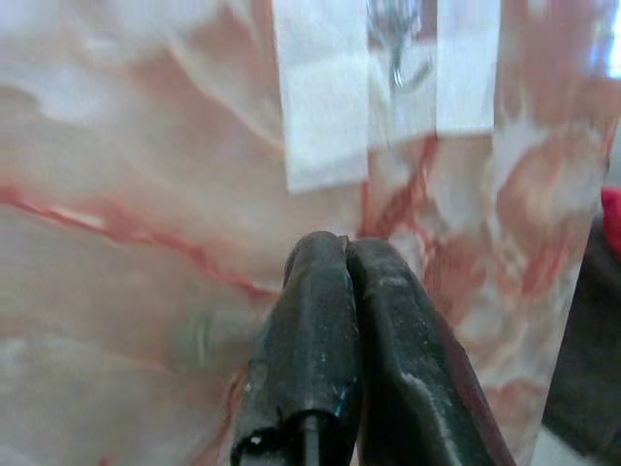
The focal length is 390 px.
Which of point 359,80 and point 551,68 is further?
point 551,68

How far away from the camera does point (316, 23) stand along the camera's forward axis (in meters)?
0.121

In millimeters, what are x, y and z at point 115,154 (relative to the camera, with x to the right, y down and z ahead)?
(-53, -20, 109)

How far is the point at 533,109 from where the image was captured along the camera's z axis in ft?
0.603

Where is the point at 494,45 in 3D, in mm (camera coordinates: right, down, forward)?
(75, -73, 158)

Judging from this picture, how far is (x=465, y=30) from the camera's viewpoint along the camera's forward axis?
0.149 metres

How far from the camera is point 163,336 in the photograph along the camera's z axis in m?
0.133

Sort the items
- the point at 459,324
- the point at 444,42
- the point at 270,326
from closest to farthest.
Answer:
the point at 270,326
the point at 444,42
the point at 459,324

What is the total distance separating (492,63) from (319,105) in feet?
0.271

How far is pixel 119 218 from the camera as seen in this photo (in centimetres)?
11.5

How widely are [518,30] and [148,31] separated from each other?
5.69 inches

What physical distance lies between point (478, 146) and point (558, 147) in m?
0.061

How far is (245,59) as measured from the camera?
0.116m

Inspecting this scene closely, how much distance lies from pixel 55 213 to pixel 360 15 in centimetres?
10.9

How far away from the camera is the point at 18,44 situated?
3.61 inches

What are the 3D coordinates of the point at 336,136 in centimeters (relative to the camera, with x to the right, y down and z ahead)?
(1.0, -3.2, 13.8)

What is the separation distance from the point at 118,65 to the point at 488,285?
20.2 centimetres

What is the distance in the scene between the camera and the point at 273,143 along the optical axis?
0.422 ft

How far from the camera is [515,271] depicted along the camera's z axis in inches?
8.82

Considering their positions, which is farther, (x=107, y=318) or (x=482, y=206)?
(x=482, y=206)

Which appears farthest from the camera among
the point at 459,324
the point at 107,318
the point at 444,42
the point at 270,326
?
the point at 459,324

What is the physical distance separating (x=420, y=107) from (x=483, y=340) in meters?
0.152

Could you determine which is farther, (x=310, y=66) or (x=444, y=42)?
(x=444, y=42)
